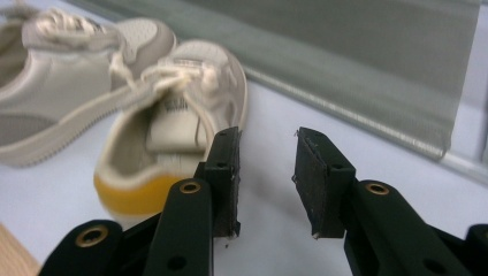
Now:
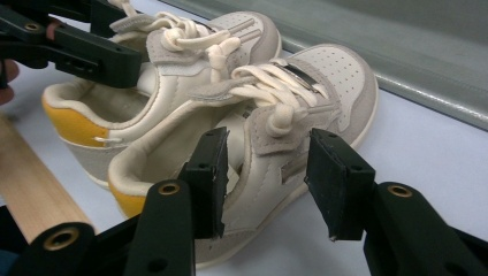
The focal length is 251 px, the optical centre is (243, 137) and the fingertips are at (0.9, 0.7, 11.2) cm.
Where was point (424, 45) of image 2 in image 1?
[298, 53]
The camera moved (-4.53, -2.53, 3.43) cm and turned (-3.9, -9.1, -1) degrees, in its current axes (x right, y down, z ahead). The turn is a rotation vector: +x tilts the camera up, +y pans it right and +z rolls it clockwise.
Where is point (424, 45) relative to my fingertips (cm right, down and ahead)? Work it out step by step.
Same point in image 1: (298, 53)
Lens distortion: small
Without the rotation = (298, 53) rotated by (3.9, 9.1, 1) degrees = (346, 30)
Parallax in x = 346 − 424 = -78 px
Pixels from centre = 346 − 243 = 103 px
Depth = (focal length × move right − pixels from centre × move ahead) ÷ parallax = (251 × (-4.53) − 103 × 3.43) ÷ (-78) = (-1137.03 − 353.29) ÷ (-78) = -1490.32 ÷ (-78) = 19.1 cm
Right of the camera ≈ 13.9 cm
Down from the camera ≈ -7.1 cm
From the fingertips = (right, down, depth) − fingertips = (13.9, -7.1, 19.1) − (0.9, 0.7, 11.2) = (13.0, -7.8, 7.9) cm
Between the fingers? no
